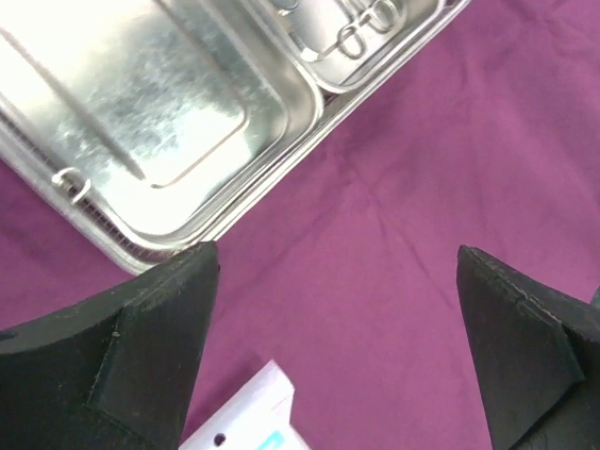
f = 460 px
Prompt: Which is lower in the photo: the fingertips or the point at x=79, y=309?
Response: the point at x=79, y=309

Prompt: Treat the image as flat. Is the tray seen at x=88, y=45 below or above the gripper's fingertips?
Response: above

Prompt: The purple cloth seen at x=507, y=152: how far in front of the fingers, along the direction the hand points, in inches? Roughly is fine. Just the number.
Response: 10

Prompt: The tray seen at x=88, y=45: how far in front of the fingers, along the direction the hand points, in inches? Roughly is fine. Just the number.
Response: 7

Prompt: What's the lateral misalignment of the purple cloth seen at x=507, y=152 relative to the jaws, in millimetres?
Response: right: 175

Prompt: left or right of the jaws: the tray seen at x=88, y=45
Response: left

